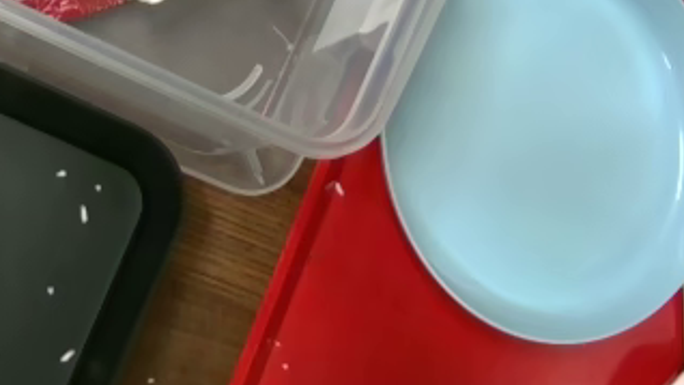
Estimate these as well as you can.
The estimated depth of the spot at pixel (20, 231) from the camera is 24.6 centimeters.
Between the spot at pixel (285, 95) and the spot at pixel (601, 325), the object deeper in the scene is the spot at pixel (601, 325).
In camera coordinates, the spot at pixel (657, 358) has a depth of 35.4 centimeters.
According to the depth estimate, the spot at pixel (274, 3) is 28.2 centimeters from the camera.
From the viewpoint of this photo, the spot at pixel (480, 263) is 31.6 centimeters away.
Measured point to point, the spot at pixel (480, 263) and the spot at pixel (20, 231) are 19.2 centimeters apart.
